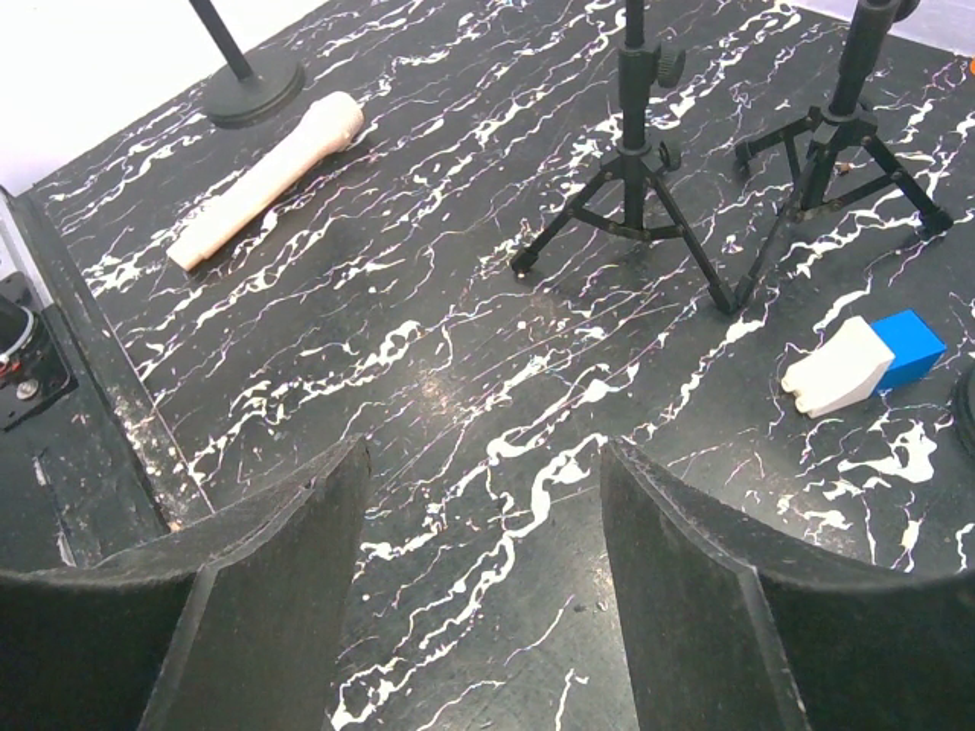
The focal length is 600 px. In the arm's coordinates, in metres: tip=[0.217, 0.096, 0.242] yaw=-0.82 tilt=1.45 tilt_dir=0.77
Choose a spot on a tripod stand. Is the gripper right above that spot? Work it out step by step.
Tripod stand: at (645, 67)
Going straight down, the gripper lands at: (564, 627)
Gap right in the picture ≈ 0.079 m
Gap up in the picture ≈ 0.262 m
Picture right, in the arm's axes = (cos(yaw), sin(yaw)) = (cos(-0.82), sin(-0.82)) = (0.682, -0.731)
Picture up, in the arm's axes = (-sin(yaw), cos(yaw)) = (0.731, 0.682)
Move = gap right × picture right + gap up × picture up = 0.079 × (0.682, -0.731) + 0.262 × (0.731, 0.682) = (0.245, 0.121) m
Goal = tip + move = (0.217, 0.096) + (0.245, 0.121) = (0.462, 0.217) m
Distance to move = √(0.245² + 0.121²) = 0.273 m
Lined up (within 0.02 m)? 0.273 ≥ 0.02, so no
